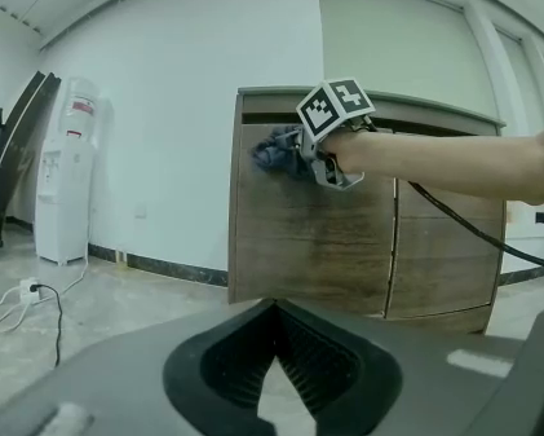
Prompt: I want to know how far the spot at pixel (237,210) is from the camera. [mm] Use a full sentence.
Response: The spot at pixel (237,210) is at a depth of 434 millimeters.

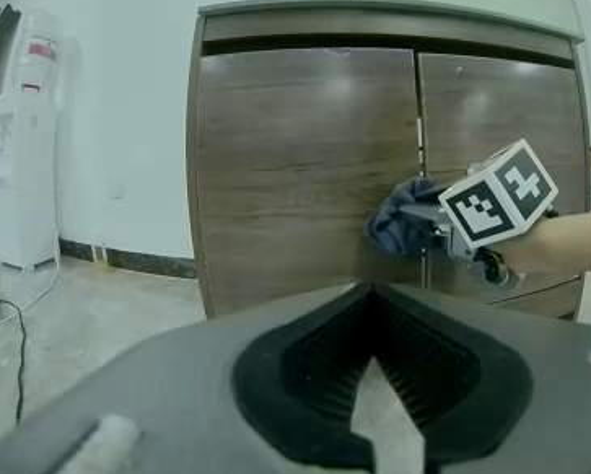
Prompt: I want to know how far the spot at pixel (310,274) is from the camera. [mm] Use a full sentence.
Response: The spot at pixel (310,274) is at a depth of 408 millimeters.

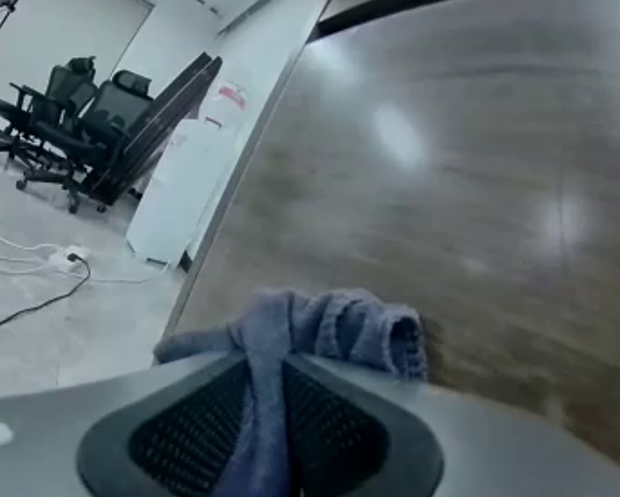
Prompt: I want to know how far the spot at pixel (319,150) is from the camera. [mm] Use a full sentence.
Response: The spot at pixel (319,150) is at a depth of 152 millimeters.

